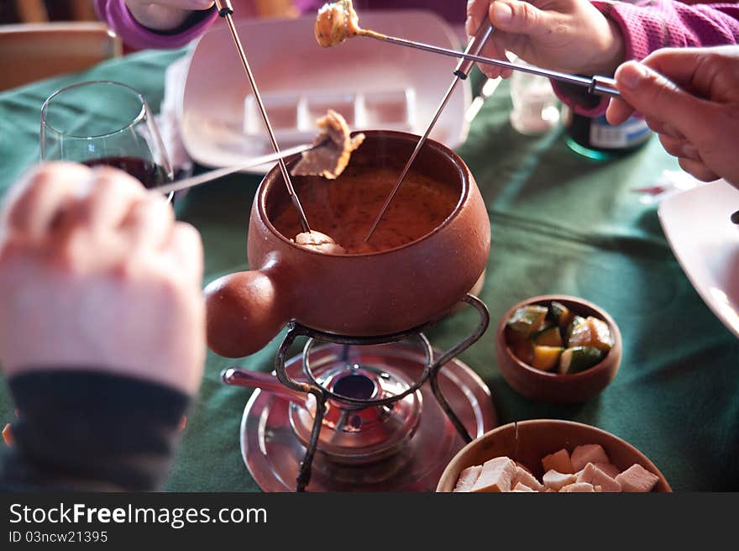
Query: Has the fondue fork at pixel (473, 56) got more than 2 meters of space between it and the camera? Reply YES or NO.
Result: NO
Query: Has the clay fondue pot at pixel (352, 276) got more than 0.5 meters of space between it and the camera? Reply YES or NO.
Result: YES
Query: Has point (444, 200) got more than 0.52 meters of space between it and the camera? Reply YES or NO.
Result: YES
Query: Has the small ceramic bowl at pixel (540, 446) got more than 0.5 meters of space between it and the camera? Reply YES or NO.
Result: YES
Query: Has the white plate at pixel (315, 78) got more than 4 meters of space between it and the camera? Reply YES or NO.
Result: NO
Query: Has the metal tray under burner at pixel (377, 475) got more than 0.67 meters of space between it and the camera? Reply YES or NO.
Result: YES
